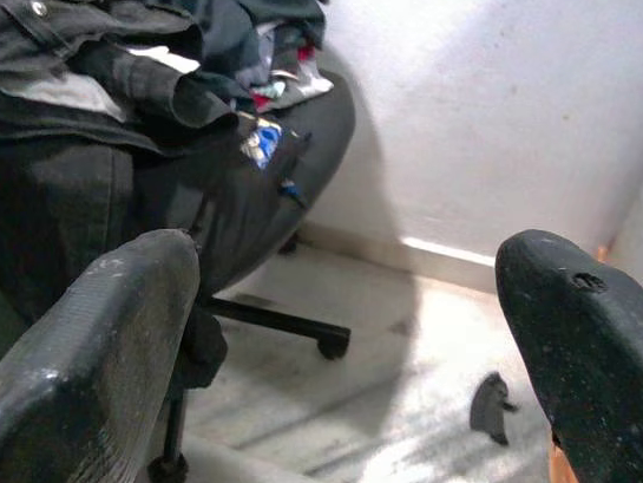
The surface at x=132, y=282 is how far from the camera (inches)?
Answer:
2.8 in or so.
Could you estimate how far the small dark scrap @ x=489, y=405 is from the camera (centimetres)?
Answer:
Looks like 81.0 cm.
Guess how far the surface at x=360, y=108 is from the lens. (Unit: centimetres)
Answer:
The surface at x=360, y=108 sits about 81.6 cm away.
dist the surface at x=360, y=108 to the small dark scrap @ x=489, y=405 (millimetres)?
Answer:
I get 549 mm.
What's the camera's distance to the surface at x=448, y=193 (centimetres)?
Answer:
About 87.7 cm.
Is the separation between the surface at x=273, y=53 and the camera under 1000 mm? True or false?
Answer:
True.
